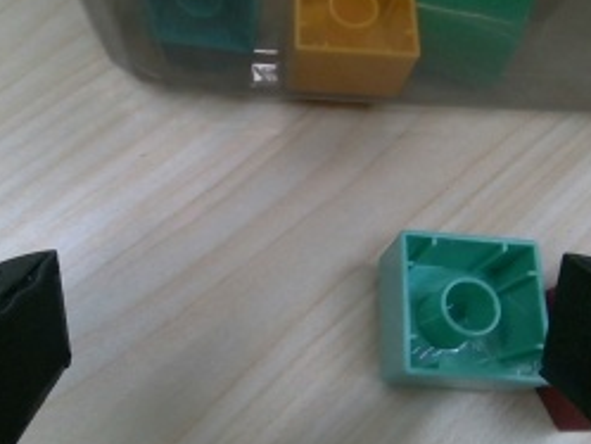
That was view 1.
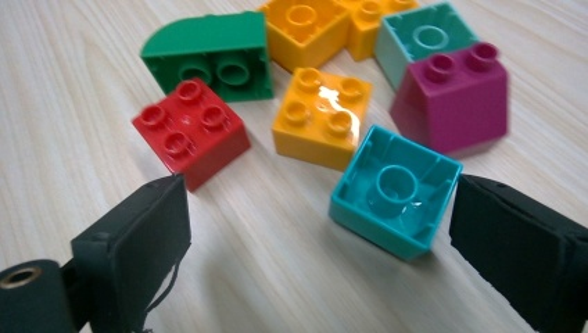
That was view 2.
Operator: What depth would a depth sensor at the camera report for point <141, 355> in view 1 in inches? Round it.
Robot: 5 inches
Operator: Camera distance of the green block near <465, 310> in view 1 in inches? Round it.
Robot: 5 inches
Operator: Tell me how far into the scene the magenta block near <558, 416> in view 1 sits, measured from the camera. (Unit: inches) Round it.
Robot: 5 inches
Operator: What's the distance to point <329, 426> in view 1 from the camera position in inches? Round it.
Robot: 5 inches
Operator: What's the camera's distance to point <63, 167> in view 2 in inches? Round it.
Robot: 5 inches
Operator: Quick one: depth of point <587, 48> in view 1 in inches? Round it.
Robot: 6 inches
